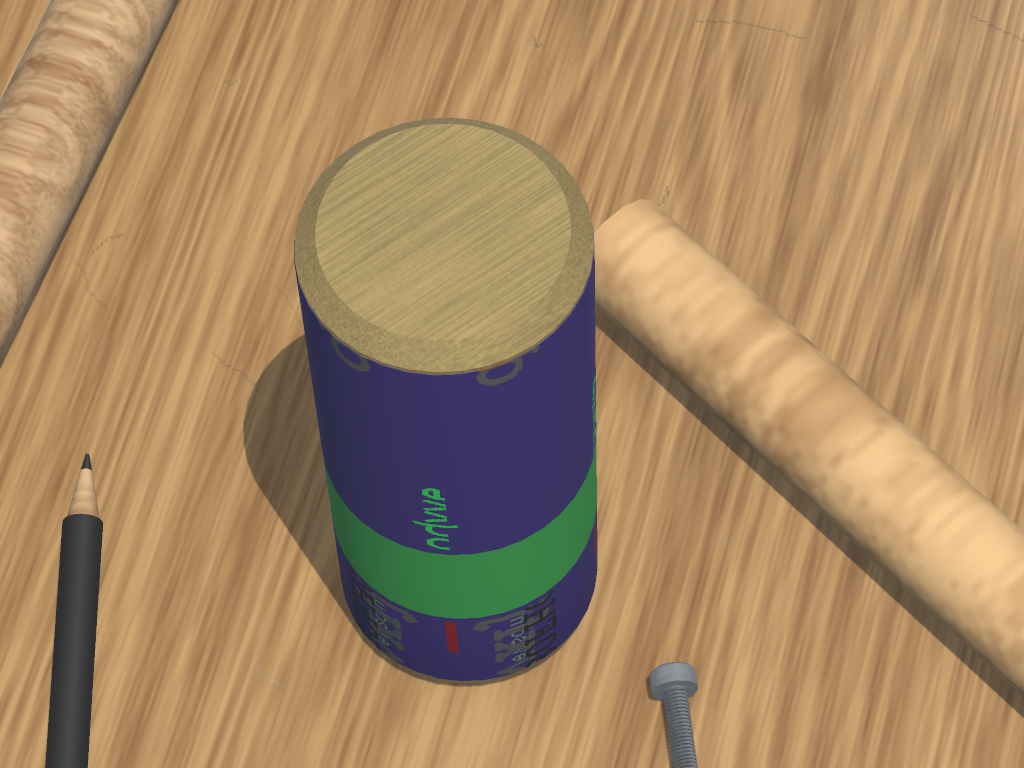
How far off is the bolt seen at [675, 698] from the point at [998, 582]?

6.9cm.

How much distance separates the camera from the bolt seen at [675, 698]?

71.5cm.

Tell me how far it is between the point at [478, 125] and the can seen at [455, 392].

5.0cm.

